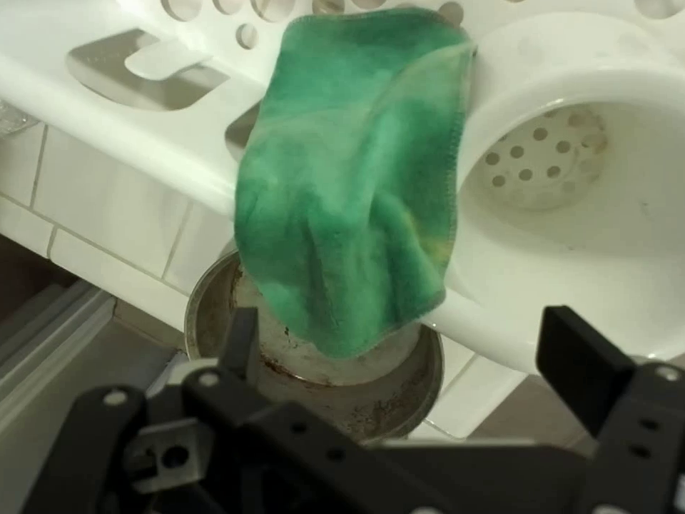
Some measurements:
1. Do you have the metal pan in sight? True or false?
True
2. What's the distance to the white basket seen at (57, 107) from the camera position? A rough figure will do. Say it as you would aloud. Write unknown for anything that's not in the picture.
Two hundred five millimetres
3. Looking at this photo, what's the depth of the spot at pixel (30, 170)? A rough figure will do. Say it as you would aloud.
Three hundred fifty-six millimetres
4. Locate a white cup-shaped holder with one point. Write unknown for anything that's not in the picture.
(601, 157)
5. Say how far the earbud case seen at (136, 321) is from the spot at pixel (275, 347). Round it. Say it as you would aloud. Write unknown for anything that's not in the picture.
unknown
